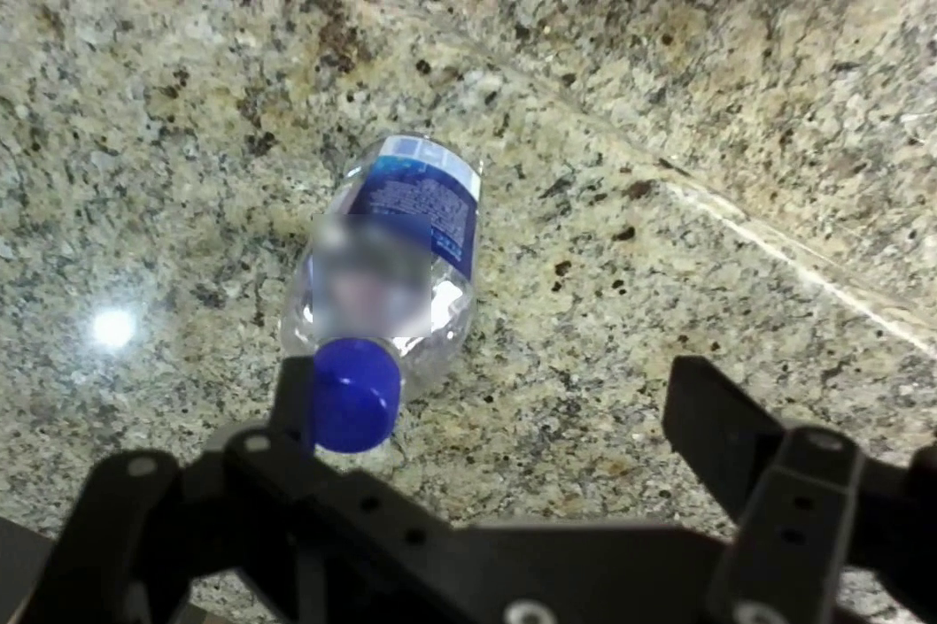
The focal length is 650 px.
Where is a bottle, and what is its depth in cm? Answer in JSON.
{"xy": [380, 304], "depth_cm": 20.9}
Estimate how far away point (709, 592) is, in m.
0.074
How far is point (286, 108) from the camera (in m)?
0.325
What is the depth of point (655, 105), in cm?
40.6
